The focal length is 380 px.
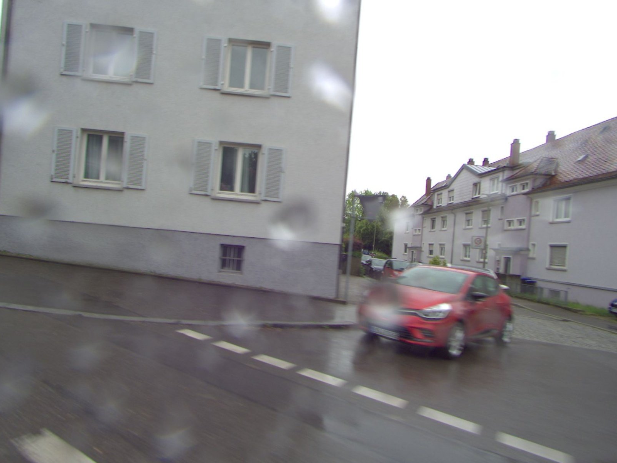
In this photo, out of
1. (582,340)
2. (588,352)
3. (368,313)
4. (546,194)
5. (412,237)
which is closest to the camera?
(368,313)

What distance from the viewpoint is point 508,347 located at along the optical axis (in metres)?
7.97

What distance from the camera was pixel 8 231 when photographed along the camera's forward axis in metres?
9.75

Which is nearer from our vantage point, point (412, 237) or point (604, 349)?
point (604, 349)

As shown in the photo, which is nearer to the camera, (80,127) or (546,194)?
(80,127)

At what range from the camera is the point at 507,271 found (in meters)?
27.6

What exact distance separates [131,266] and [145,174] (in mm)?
2411

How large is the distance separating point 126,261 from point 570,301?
2313cm

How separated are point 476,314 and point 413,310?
1481mm

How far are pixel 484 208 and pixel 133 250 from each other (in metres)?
29.2

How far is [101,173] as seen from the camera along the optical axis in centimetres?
1017

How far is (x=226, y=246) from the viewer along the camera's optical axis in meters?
10.4

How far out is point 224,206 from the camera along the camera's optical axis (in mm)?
10222

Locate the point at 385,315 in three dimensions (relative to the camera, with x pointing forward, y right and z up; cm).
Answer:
(622, 124, -132)

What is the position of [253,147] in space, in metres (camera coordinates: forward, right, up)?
(10.51, -1.53, 2.22)

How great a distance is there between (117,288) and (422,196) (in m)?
51.0

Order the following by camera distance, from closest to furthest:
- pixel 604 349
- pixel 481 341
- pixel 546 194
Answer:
1. pixel 481 341
2. pixel 604 349
3. pixel 546 194

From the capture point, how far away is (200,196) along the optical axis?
1020cm

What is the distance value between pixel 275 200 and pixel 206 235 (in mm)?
2081

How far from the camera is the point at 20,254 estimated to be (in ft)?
31.8

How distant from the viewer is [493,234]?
1196 inches

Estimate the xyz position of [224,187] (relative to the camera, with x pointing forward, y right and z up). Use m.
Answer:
(10.47, -2.33, 1.17)
